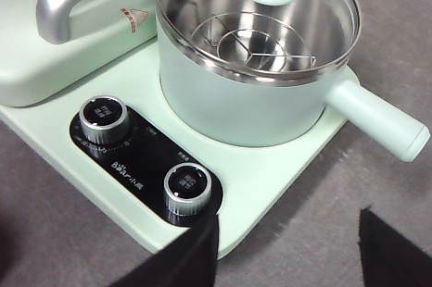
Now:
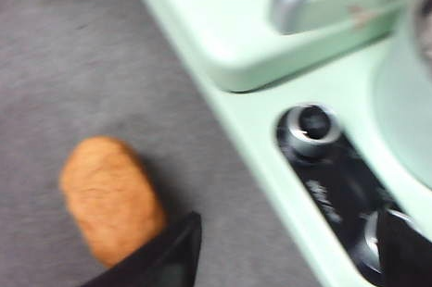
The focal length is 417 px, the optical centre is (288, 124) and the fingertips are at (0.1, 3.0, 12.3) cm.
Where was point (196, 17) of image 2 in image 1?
out of view
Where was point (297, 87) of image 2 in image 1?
[88, 88]
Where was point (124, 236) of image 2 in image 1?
out of view
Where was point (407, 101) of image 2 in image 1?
[179, 75]
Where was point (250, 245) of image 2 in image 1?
[77, 242]
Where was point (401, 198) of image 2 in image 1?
[199, 155]
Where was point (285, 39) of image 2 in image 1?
[61, 47]
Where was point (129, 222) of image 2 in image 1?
out of view
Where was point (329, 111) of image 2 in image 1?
[118, 99]
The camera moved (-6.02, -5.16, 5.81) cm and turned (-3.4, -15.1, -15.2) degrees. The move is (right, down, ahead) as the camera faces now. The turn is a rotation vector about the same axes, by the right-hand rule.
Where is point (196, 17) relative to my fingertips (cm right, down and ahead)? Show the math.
Same point in image 1: out of view, so can't triangulate
Depth ≈ 29.0 cm
Right of the camera = (x - centre x) · depth / focal length = (196 - 288) · 29.0 / 417 = -6.4 cm
Down from the camera = (y - centre y) · depth / focal length = (17 - 124) · 29.0 / 417 = -7.4 cm
From the fingertips = (right, down, depth) - fingertips = (-6.4, -7.4, 29.0) - (0.1, 3.0, 12.3) = (-6.5, -10.4, 16.7) cm
Between the fingers? no
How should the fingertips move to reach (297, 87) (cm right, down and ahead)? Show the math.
Same point in image 1: (88, 88)
Lens distortion: small
Corrected for the turn = (88, 88) rotated by (3.4, 15.1, 15.2) degrees = (226, 33)
Shift in x = 226 - 297 = -71 px
Pixels from centre = 226 - 288 = -62 px
Depth = (focal length · move right - pixels from centre · move ahead) / shift = (417 · (-6.02) - (-62) · 5.81) / (-71) = (-2510.34 - (-360.22)) / (-71) = -2150.12 / (-71) = 30.3 cm
Right of the camera = (x - centre x) · depth / focal length = (297 - 288) · 30.3 / 417 = 0.7 cm
Down from the camera = (y - centre y) · depth / focal length = (87 - 124) · 30.3 / 417 = -2.7 cm
From the fingertips = (right, down, depth) - fingertips = (0.7, -2.7, 30.3) - (0.1, 3.0, 12.3) = (0.6, -5.7, 18.0) cm
Between the fingers? no
